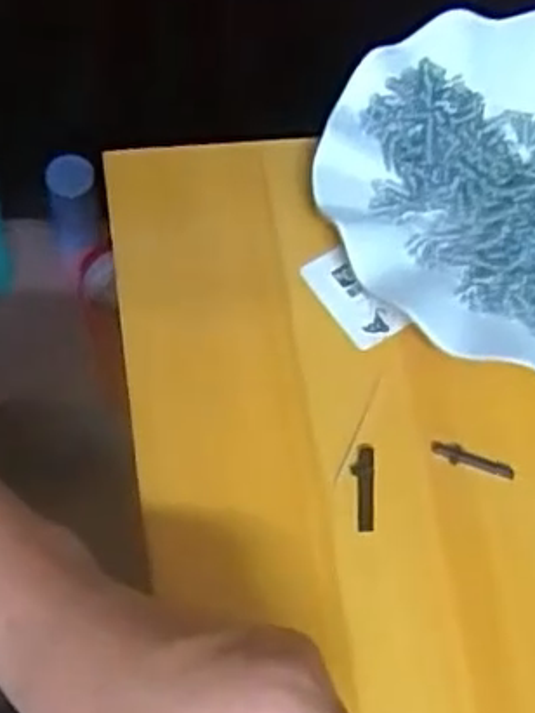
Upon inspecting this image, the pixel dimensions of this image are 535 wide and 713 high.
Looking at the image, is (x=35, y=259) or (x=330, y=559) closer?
(x=330, y=559)

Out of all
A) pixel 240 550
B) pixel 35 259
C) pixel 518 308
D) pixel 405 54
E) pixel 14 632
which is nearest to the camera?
pixel 14 632

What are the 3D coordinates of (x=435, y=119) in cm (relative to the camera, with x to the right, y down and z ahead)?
(7.5, -10.5, 47.1)

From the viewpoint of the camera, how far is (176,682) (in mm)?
259

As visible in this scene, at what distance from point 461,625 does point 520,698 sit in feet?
0.118

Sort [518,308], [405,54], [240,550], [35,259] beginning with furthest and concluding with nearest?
[35,259] > [405,54] > [518,308] > [240,550]

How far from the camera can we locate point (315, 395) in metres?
0.422

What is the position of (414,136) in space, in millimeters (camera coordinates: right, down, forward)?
(65, -97, 467)

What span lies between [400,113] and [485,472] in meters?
0.169

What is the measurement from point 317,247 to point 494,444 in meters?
0.119

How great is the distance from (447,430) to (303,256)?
0.335 feet

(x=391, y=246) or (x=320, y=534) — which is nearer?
(x=320, y=534)

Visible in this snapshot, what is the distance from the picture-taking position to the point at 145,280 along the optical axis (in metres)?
0.440

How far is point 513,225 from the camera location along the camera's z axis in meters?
0.457

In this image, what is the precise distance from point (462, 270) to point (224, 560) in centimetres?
16.9

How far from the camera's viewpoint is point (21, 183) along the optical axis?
3.120 ft

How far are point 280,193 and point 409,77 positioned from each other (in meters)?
0.082

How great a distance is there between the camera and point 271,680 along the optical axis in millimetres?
259

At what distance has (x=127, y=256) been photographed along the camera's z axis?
0.445 meters

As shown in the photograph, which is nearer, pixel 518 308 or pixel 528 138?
pixel 518 308

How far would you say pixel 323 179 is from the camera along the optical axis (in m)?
0.453

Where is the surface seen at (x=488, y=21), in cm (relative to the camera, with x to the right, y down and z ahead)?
(10.4, -15.5, 50.3)

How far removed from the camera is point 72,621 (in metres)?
0.276
